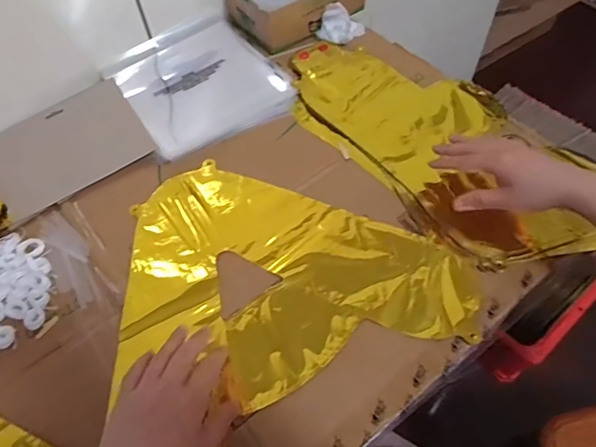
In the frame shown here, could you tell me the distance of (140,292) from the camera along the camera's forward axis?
495 mm

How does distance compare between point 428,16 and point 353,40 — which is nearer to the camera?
point 353,40

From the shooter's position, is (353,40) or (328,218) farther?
(353,40)

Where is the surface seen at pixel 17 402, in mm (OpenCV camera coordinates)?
(-272, 173, 451)

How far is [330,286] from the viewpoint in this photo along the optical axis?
501mm

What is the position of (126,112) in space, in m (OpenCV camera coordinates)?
(-0.254, -0.165, 0.677)

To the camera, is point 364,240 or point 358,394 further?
point 364,240

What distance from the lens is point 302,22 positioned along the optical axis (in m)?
0.684

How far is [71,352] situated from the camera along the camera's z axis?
473 millimetres

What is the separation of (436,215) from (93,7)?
0.516 metres

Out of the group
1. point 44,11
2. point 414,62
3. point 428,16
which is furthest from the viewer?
point 428,16

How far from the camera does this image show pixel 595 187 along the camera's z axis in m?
0.439

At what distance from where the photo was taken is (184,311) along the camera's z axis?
0.483 meters

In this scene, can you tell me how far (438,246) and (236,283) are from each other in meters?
0.222

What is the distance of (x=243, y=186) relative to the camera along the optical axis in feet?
1.842

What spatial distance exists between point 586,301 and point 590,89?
1.454 metres

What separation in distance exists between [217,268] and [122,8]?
400mm

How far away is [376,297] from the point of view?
495mm

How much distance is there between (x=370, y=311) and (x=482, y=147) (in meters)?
0.202

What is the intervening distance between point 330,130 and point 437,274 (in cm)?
22.7

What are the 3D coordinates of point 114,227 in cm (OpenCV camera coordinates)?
(-21.5, 0.4, 54.2)

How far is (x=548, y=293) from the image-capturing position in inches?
29.29

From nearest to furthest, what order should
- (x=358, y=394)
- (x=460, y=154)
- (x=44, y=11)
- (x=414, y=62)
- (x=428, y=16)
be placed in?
(x=358, y=394), (x=460, y=154), (x=44, y=11), (x=414, y=62), (x=428, y=16)
